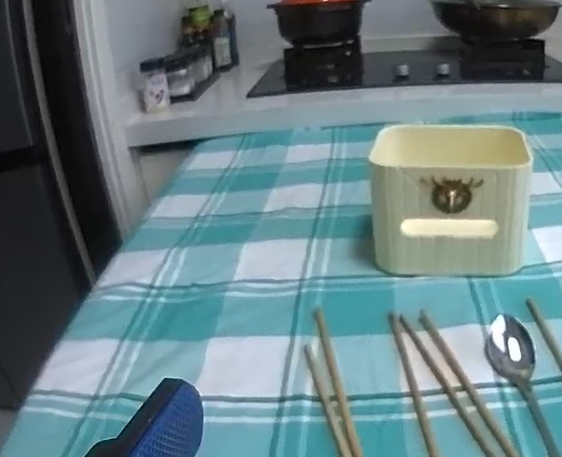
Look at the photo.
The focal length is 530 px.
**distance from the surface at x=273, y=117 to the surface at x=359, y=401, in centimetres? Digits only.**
69.4

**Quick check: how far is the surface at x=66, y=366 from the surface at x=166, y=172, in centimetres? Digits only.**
65.1

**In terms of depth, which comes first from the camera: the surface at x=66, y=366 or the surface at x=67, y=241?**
surface at x=66, y=366

